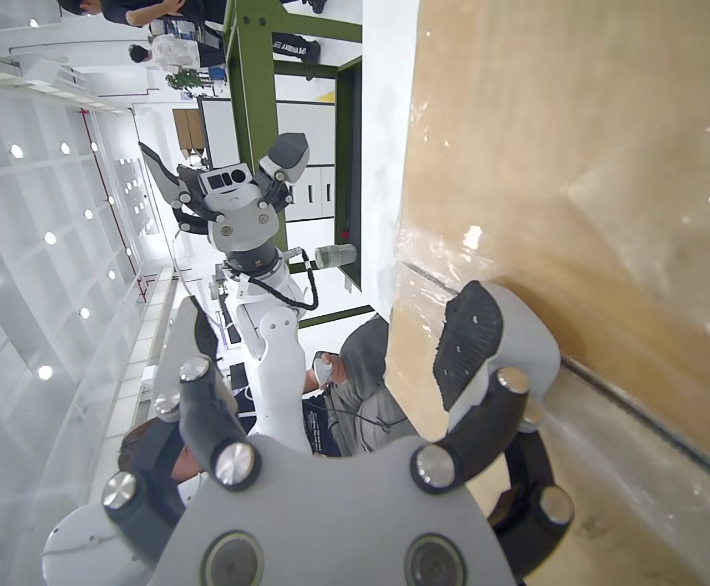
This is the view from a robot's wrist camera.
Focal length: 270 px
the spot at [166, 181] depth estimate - 21.1 cm
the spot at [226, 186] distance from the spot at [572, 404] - 34.2 cm
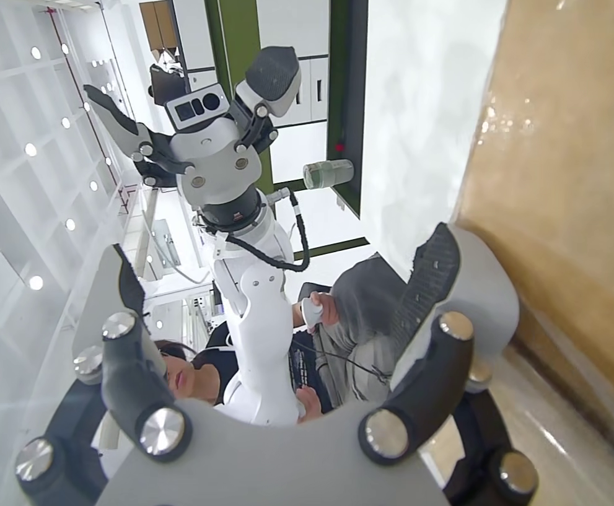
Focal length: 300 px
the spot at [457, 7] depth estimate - 22.6 cm
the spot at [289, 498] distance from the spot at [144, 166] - 21.8 cm
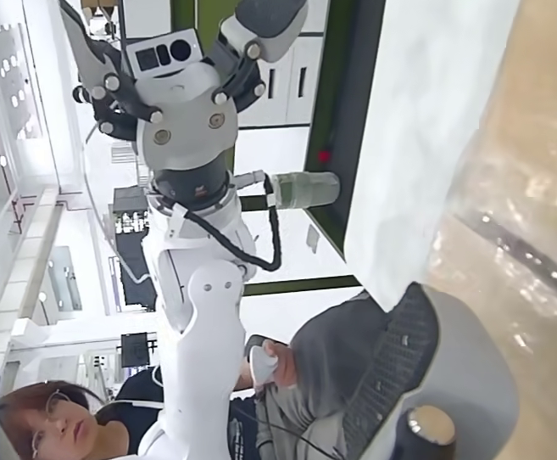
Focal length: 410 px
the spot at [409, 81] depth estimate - 41.8 cm
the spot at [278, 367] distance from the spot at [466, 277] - 56.8 cm
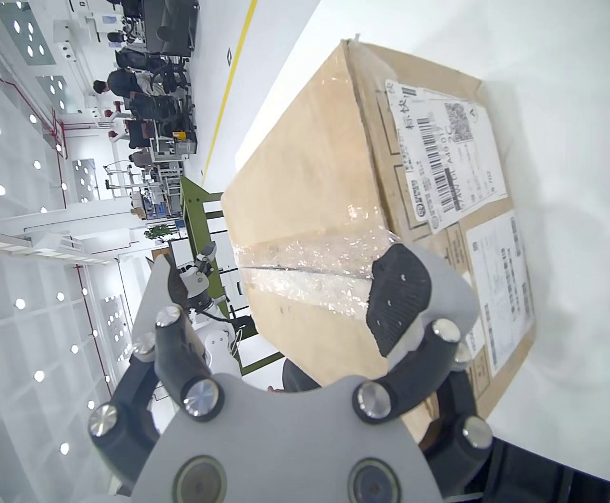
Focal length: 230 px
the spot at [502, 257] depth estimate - 15.4 cm
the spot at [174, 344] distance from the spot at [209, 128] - 394.3 cm
